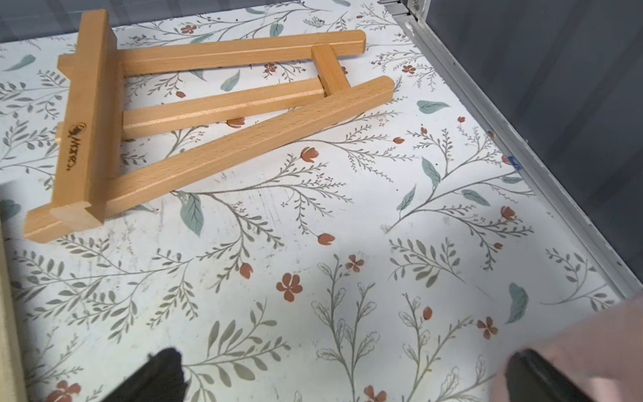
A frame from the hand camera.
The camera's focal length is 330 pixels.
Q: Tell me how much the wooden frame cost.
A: Can't tell from the photo.
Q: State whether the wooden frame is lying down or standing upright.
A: Lying down.
Q: Depth check: which is nearer the camera, the spot at pixel (343,62) or the point located at (210,108)?
A: point located at (210,108)
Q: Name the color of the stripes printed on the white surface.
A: It has no stripes; the print is leaves and flowers.
